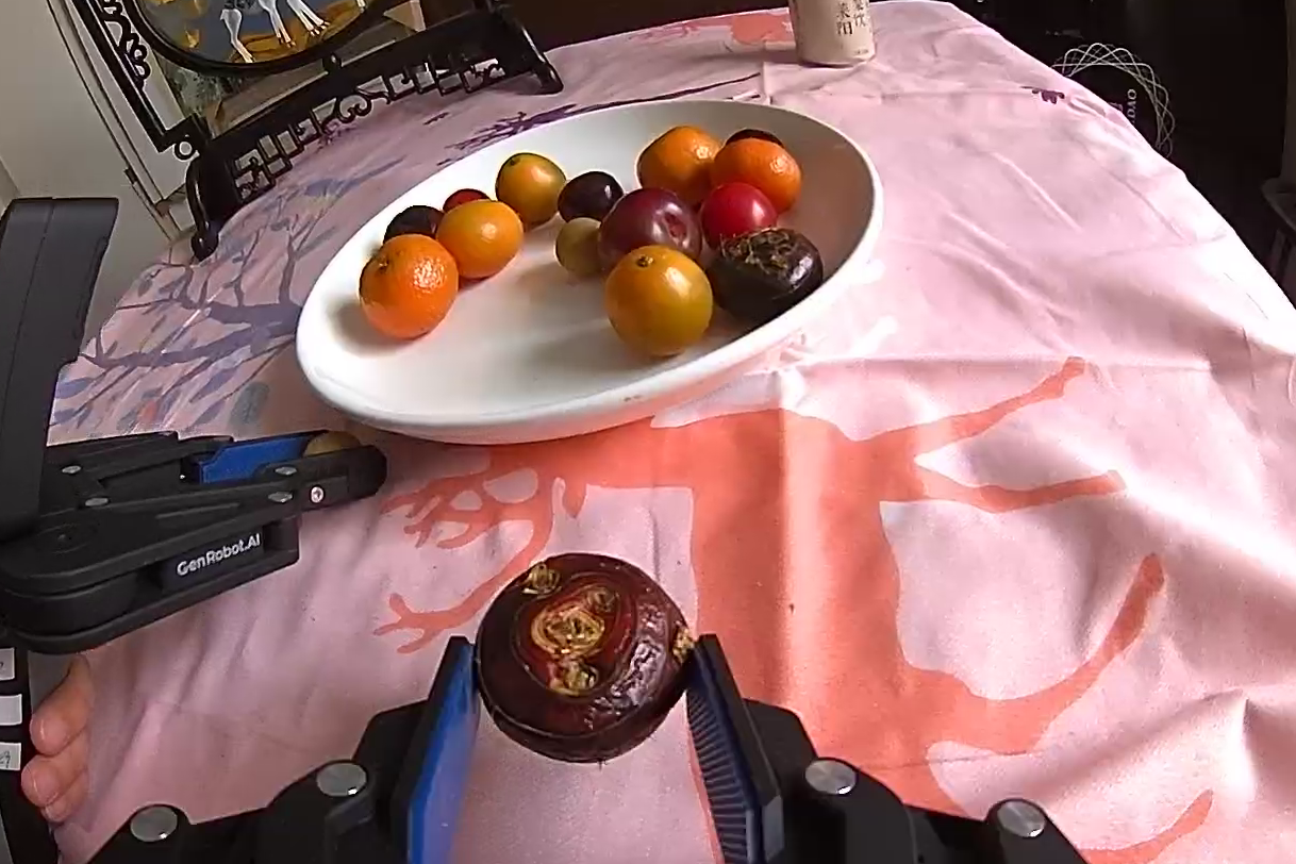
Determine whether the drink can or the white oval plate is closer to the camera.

The white oval plate.

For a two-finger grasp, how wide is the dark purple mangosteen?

Approx. 3.7 cm.

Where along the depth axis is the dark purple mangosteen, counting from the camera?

Approx. 11.1 cm.

